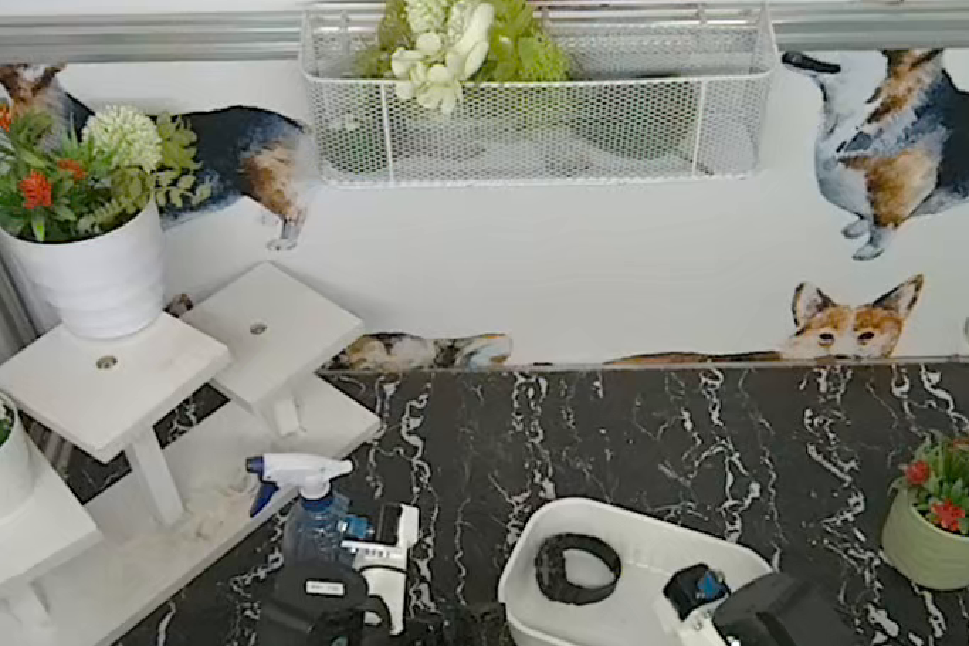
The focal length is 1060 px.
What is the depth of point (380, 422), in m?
1.195
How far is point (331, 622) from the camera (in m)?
0.636
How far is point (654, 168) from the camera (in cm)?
92.7
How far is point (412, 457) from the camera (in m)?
1.162
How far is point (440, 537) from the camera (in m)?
1.096
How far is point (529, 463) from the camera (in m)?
1.160
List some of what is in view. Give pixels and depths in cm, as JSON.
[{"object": "white tiered plant stand", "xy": [165, 419], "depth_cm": 91.3}, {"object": "large white pot red flowers", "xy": [78, 209], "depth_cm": 85.3}, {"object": "small green pot red flowers", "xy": [949, 510], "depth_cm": 98.0}]
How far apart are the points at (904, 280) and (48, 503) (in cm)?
92.7
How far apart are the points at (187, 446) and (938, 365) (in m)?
0.873
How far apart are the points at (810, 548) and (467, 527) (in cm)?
35.3
